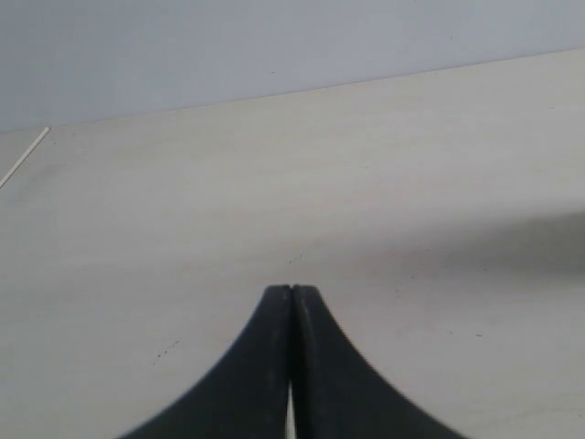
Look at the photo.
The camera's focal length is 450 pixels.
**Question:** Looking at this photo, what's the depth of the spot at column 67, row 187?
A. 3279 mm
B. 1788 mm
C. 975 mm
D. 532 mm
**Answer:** D. 532 mm

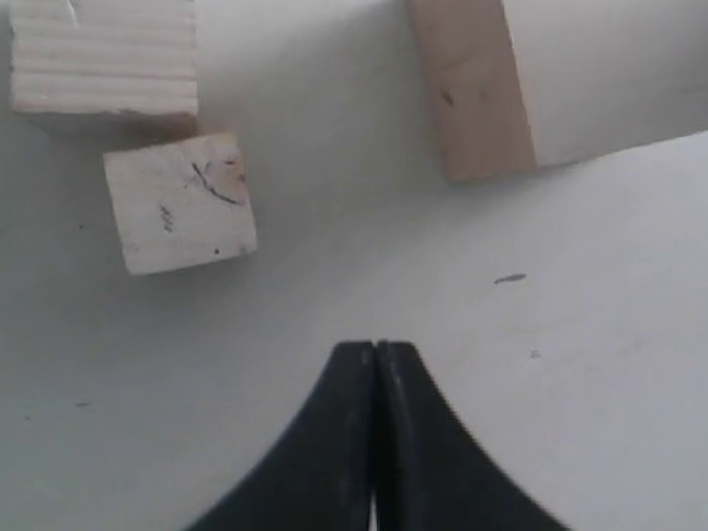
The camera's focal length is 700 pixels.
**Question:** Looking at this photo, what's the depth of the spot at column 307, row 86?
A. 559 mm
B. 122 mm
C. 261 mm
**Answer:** C. 261 mm

